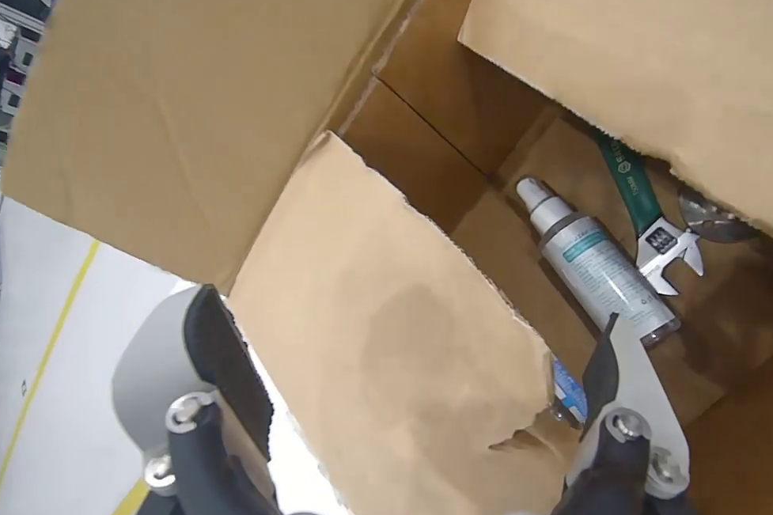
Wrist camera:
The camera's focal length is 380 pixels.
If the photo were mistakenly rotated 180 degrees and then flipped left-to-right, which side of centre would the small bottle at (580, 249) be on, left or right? right
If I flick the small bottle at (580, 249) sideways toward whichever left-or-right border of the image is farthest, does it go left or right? left
